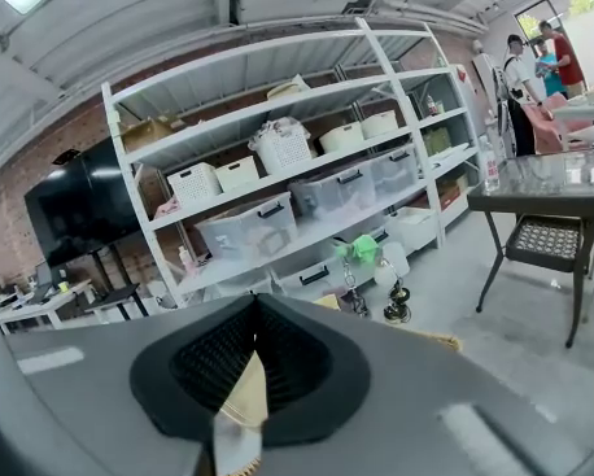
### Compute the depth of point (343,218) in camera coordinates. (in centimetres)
It's 125.6 cm away.

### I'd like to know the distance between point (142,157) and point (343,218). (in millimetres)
Around 1267 mm, point to point.

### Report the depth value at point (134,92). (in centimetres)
The camera is 68.6 cm from point (134,92).

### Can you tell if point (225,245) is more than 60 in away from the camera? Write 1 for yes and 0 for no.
0

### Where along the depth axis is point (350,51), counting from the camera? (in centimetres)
Point (350,51) sits about 127.6 cm away.

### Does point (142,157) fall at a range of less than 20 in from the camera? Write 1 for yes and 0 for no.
0

